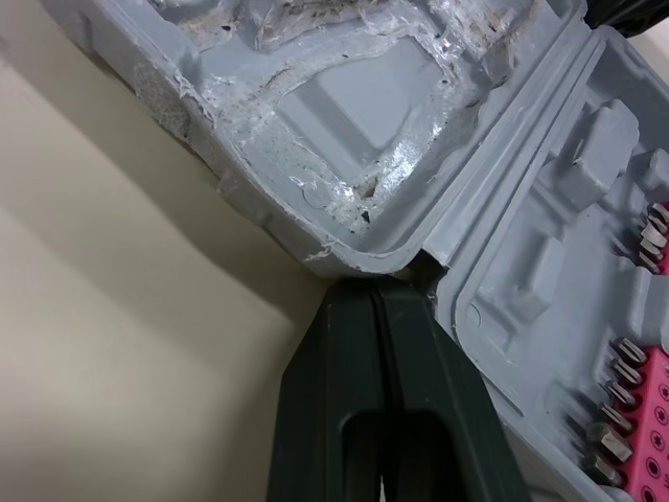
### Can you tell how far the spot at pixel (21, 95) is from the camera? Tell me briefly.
Roughly 0.084m from the viewpoint.

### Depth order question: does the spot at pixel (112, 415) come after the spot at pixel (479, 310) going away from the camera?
no

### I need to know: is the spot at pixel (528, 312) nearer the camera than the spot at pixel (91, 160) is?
no

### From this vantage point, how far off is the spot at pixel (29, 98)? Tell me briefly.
About 0.085m from the camera.

